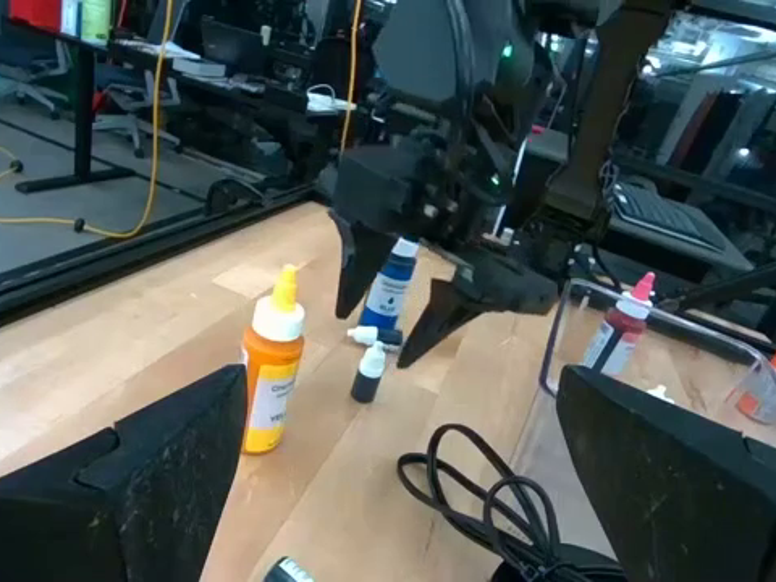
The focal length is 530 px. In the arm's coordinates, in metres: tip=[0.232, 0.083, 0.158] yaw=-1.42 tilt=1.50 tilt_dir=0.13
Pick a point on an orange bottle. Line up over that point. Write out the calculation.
Orange bottle: at (274, 380)
Where the gripper would land: below the image
Offset right in the image ≈ -0.020 m
Offset up in the image ≈ 0.162 m
Image right, in the arm's axes = (cos(yaw), sin(yaw)) = (cos(-1.42), sin(-1.42)) = (0.150, -0.989)
Image up, in the arm's axes = (-sin(yaw), cos(yaw)) = (0.989, 0.150)
Move = offset right × image right + offset up × image up = -0.020 × (0.150, -0.989) + 0.162 × (0.989, 0.150) = (0.157, 0.044) m
Goal = tip + move = (0.232, 0.083) + (0.157, 0.044) = (0.389, 0.127) m
Length of the move = √(0.157² + 0.044²) = 0.163 m
Lined up before the move (within 0.02 m)? 0.163 ≥ 0.02, so no
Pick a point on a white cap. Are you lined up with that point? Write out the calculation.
White cap: at (371, 371)
Where the gripper would land: below the image
Offset right in the image ≈ 0.051 m
Offset up in the image ≈ 0.248 m
Image right, in the arm's axes = (cos(yaw), sin(yaw)) = (cos(-1.42), sin(-1.42)) = (0.150, -0.989)
Image up, in the arm's axes = (-sin(yaw), cos(yaw)) = (0.989, 0.150)
Move = offset right × image right + offset up × image up = 0.051 × (0.150, -0.989) + 0.248 × (0.989, 0.150) = (0.253, -0.013) m
Goal = tip + move = (0.232, 0.083) + (0.253, -0.013) = (0.485, 0.070) m
Length of the move = √(0.253² + (-0.013)²) = 0.253 m
Lined up (within 0.02 m)? 0.253 ≥ 0.02, so no
